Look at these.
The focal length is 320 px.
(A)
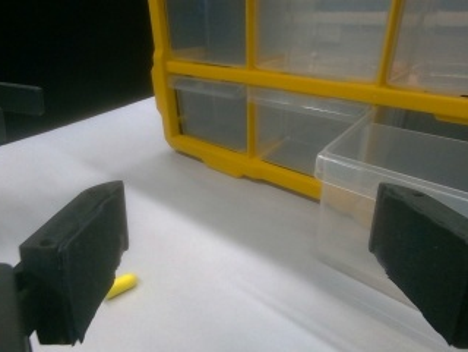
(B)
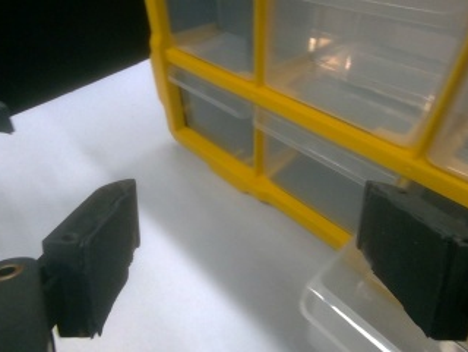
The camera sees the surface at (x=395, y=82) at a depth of 17.6 centimeters.
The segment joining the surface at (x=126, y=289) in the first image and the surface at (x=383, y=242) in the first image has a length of 19.4 centimeters.
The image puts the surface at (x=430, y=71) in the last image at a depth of 16.0 centimeters.
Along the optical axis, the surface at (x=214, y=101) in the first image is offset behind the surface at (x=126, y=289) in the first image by 13.5 centimeters.
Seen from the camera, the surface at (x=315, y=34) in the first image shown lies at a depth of 26.3 centimeters.
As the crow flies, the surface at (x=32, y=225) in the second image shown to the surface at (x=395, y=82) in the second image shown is 33.5 centimeters.
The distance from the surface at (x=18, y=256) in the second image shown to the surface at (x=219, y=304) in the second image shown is 20.0 centimeters.
